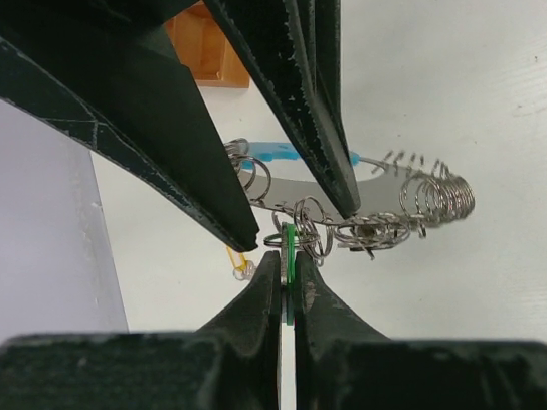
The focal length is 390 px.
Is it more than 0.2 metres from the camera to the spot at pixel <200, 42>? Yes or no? yes
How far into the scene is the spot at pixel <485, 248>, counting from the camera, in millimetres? Estimated at 349 millimetres.
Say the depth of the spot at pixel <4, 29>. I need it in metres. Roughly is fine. It's 0.07 metres away.
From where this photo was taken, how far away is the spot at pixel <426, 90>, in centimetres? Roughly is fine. Approximately 37 centimetres.
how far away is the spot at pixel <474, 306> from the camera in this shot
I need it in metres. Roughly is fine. The depth is 0.36 metres.
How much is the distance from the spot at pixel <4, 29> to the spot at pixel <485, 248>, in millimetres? Close to 376 millimetres.
